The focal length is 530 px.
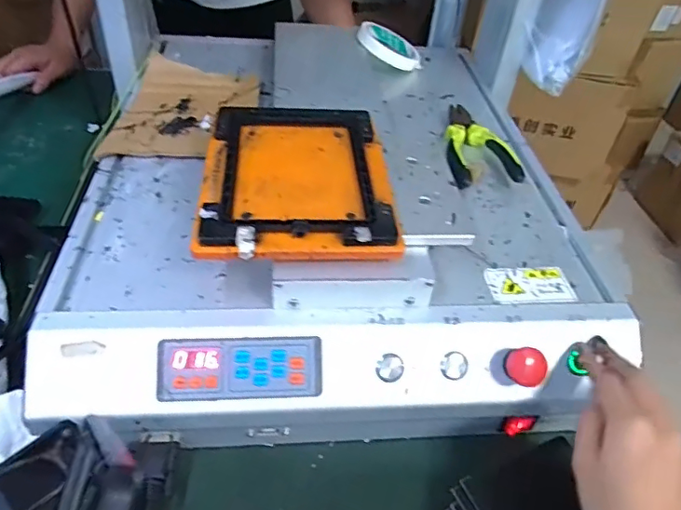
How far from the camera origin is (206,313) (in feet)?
1.298

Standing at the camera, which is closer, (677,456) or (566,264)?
(677,456)

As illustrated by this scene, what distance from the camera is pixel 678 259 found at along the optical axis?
181.0cm

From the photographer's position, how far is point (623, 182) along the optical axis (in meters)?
2.179

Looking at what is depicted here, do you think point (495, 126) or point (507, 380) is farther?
point (495, 126)

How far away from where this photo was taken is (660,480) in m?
0.311

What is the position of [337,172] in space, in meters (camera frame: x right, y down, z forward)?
(-0.002, -0.070, 0.448)

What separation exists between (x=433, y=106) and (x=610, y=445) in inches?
17.81

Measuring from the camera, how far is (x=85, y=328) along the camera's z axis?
0.378 m

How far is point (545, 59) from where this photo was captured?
2.119ft

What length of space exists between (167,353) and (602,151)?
1499 millimetres

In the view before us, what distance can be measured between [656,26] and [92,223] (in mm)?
1891

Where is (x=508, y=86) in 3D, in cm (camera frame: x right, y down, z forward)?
(22.2, -22.4, 70.2)

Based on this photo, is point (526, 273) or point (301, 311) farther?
point (526, 273)

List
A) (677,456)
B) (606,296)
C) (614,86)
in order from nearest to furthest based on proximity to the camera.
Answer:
(677,456)
(606,296)
(614,86)

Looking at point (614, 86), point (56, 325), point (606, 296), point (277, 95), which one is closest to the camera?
point (56, 325)

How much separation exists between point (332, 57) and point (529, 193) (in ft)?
1.012

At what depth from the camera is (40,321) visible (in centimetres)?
37.8

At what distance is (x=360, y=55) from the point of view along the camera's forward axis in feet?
2.252

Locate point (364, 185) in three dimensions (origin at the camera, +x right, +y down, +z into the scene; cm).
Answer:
(2.0, -5.6, 42.7)

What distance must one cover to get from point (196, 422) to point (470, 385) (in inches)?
8.15

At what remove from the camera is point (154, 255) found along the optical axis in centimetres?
43.3
